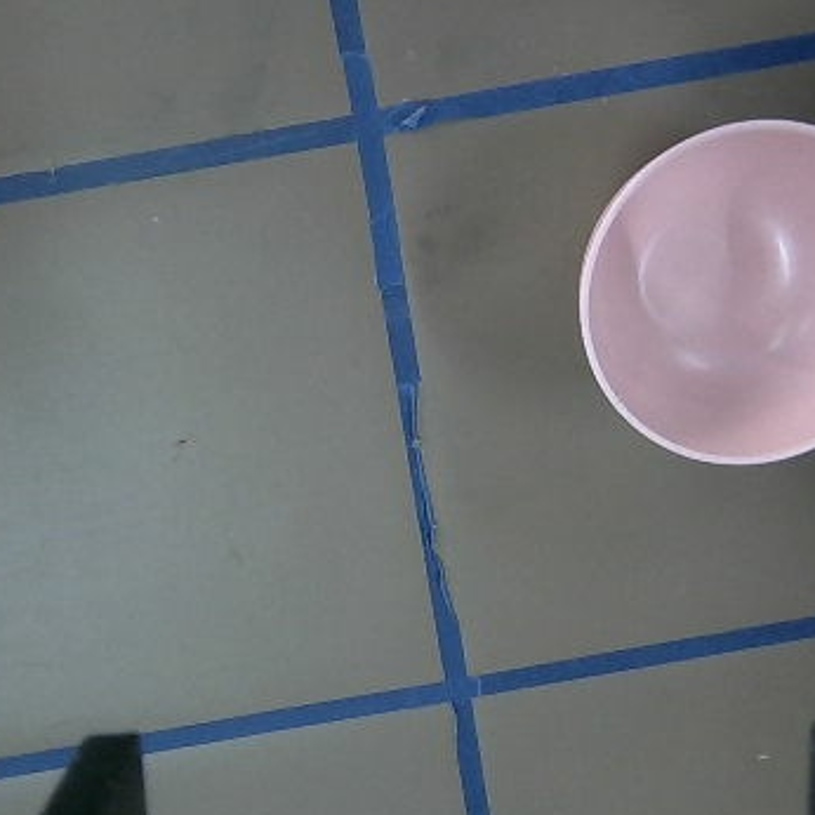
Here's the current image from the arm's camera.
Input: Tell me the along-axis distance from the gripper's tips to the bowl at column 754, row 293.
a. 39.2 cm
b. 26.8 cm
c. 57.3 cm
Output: b
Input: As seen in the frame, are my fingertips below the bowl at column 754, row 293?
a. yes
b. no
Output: a
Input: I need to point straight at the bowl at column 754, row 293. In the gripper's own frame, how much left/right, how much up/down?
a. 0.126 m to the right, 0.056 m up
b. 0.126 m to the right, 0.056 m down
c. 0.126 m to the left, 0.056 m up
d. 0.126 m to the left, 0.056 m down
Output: a
